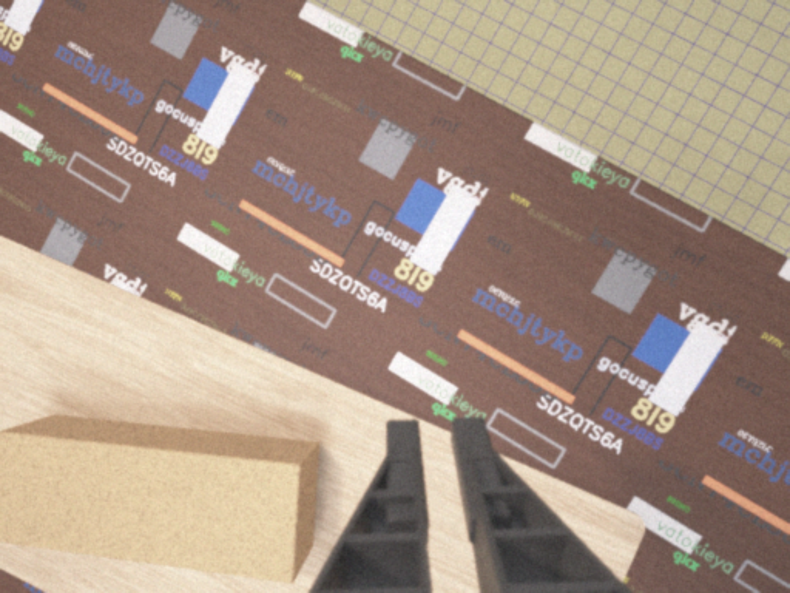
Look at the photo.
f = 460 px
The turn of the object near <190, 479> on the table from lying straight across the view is 4 deg.
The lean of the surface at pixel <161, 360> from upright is 90 deg.
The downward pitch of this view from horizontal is 83 deg.
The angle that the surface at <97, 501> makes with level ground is 0 deg.
